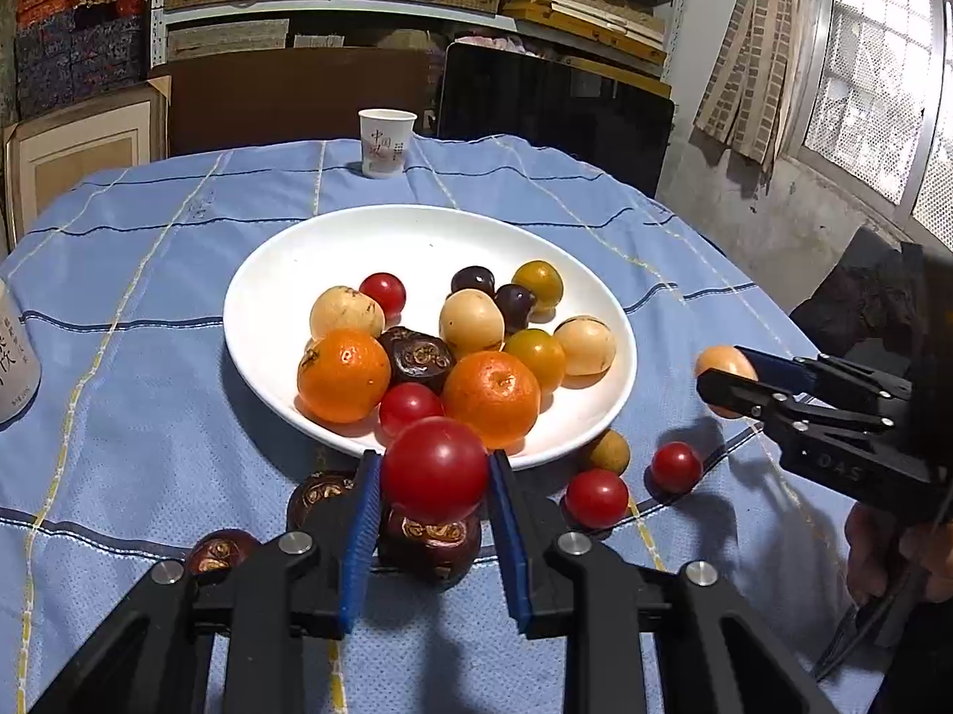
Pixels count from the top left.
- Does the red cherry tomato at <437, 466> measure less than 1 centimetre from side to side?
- Nope.
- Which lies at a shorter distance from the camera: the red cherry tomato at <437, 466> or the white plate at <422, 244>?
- The red cherry tomato.
